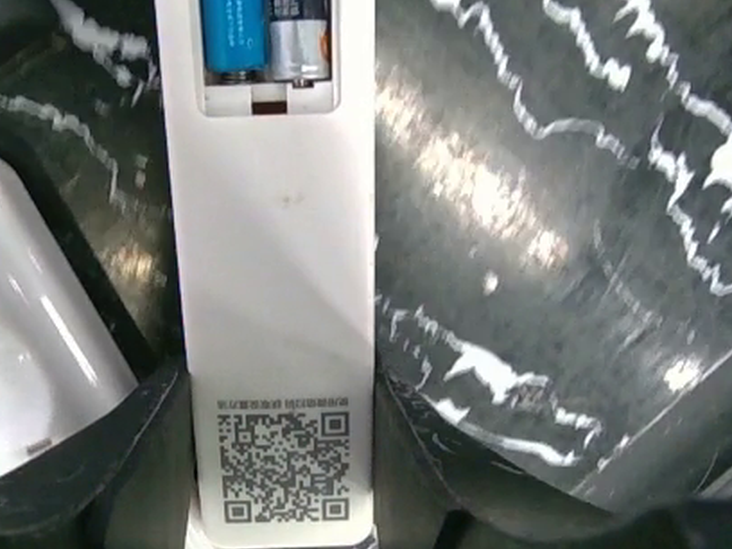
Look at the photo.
Which has the larger depth value, the spot at (29, 176) or the spot at (429, 519)? Answer in a sentence.
Answer:
Of the spot at (29, 176) and the spot at (429, 519), the more distant from the viewpoint is the spot at (29, 176).
When you look at this picture and think about how far things are from the camera, which would you say is nearer, the spot at (655, 282) or the spot at (339, 374)? Answer in a sentence.
Answer:
Measured from the camera, the closer of the spot at (655, 282) and the spot at (339, 374) is the spot at (339, 374).
Estimate the camera's range to the spot at (627, 234). Answer in a sentence.
Answer:
The camera is separated from the spot at (627, 234) by 152 millimetres.
Camera distance of the spot at (377, 470)? Answer in a sentence.
Answer:
By my estimate, the spot at (377, 470) is 126 millimetres from the camera.
Where along the depth axis is the spot at (171, 488), counting from the camera? Answer in a sentence.
Answer:
The spot at (171, 488) sits 103 millimetres from the camera.
From the spot at (377, 470), how far is the spot at (655, 282)? Answer in a sentence.
Answer:
The segment joining the spot at (377, 470) and the spot at (655, 282) has a length of 75 millimetres.
